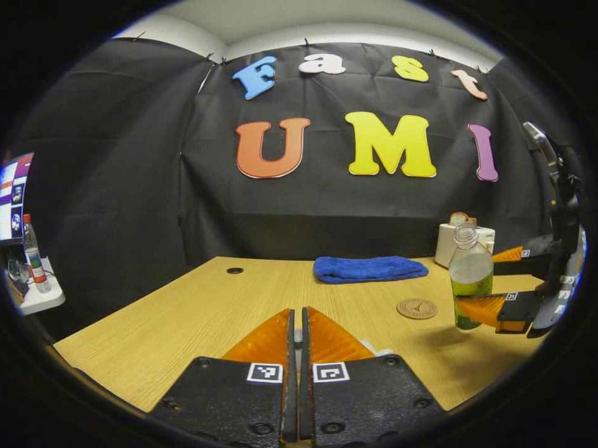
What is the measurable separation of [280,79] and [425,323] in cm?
115.5

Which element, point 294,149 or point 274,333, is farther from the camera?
point 294,149

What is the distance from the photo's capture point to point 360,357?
0.247ft

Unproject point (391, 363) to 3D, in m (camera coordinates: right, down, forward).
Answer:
(0.041, 0.069, 0.059)

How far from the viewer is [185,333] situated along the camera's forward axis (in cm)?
23.5

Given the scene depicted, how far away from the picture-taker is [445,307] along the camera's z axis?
29.1cm

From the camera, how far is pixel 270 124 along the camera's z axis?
745 mm

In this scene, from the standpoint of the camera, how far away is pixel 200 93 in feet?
2.480

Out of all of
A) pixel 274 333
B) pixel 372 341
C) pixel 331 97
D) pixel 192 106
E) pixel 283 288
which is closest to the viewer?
pixel 274 333

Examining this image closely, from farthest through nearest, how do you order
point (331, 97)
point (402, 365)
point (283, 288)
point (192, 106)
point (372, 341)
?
point (192, 106) → point (331, 97) → point (283, 288) → point (372, 341) → point (402, 365)

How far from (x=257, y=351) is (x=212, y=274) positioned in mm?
520

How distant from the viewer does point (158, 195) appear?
2.207ft

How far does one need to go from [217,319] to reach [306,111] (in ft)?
2.829

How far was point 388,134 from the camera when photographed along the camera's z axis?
0.623m

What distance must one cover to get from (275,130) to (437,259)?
0.837 meters

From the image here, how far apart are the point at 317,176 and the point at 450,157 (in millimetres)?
537

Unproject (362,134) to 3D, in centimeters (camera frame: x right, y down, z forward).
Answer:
(23.9, -38.1, 65.1)

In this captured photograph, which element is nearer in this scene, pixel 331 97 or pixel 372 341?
pixel 372 341

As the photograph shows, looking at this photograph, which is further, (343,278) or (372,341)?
(343,278)

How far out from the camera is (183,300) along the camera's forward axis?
0.350 metres

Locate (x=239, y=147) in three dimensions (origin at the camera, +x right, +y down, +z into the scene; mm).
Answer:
(-250, -371, 760)

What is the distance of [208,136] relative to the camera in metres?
0.760

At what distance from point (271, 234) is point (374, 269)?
1.281 ft
